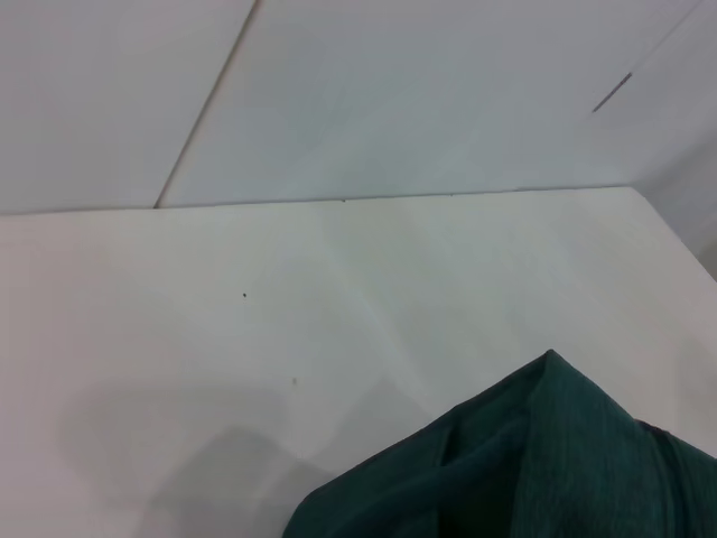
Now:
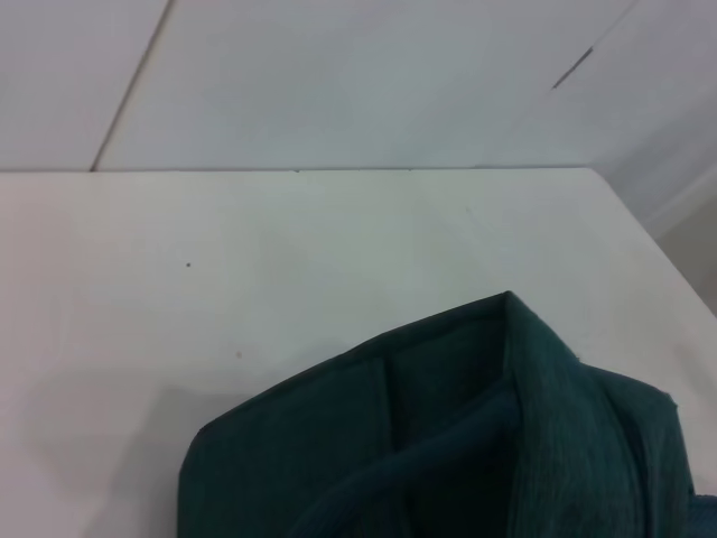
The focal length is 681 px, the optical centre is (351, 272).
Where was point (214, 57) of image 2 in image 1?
[271, 100]
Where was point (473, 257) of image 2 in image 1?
[515, 279]
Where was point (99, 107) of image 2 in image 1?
[165, 149]
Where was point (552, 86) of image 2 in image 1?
[591, 111]
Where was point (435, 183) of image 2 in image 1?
[476, 207]
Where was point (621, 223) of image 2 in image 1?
[662, 242]
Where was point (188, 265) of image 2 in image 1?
[244, 295]
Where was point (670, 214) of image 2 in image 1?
[710, 229]
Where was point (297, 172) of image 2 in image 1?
[344, 200]
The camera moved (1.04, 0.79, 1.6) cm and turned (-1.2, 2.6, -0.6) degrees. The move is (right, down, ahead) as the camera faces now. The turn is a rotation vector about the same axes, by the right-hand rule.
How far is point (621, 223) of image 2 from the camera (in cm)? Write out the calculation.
Match in image 1: (662, 242)
Lens distortion: small
Corrected for the turn = (662, 242) rotated by (1.2, -2.6, 0.6) degrees = (626, 231)
Disparity in y = 231 - 223 = 8 px, too small to triangulate
Depth by eye ≈ 77.8 cm
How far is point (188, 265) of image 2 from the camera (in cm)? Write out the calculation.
Match in image 1: (244, 295)
Lens distortion: small
Corrected for the turn = (244, 295) rotated by (1.2, -2.6, 0.6) degrees = (212, 280)
Disparity in x = 212 - 188 = 24 px
Pixels from centre = 212 - 351 = -139 px
Depth = (focal length * move right - pixels from centre * move ahead) / disparity = (681 * 1.04 - (-139) * 1.6) / 24 = (708.24 - (-222.4)) / 24 = 930.64 / 24 = 38.8 cm
